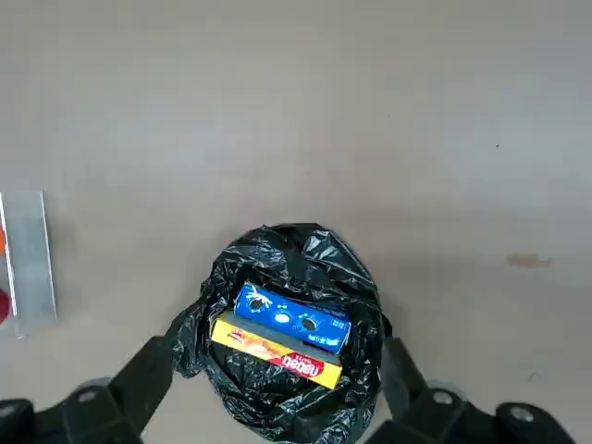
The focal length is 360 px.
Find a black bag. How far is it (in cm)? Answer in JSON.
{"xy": [299, 261], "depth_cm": 49.6}
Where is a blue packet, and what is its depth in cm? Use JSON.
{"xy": [326, 330], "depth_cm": 55.1}
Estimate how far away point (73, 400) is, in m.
0.096
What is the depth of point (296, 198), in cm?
58.6
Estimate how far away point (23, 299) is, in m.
0.624
